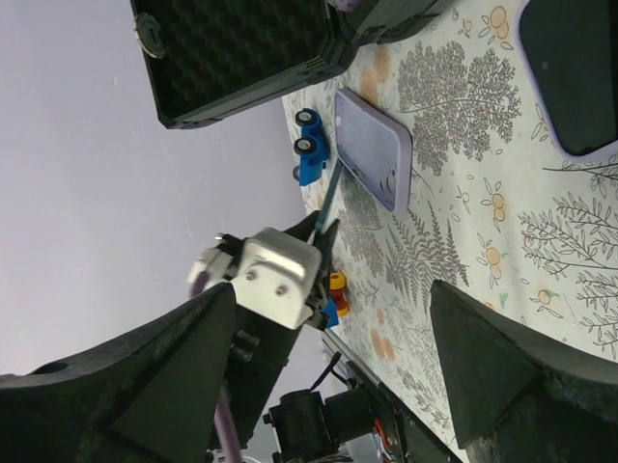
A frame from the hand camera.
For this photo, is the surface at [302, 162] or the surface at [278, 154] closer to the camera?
the surface at [302, 162]
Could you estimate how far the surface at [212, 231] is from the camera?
82.6 cm
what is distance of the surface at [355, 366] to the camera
63.6 cm
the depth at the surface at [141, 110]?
78.4 cm
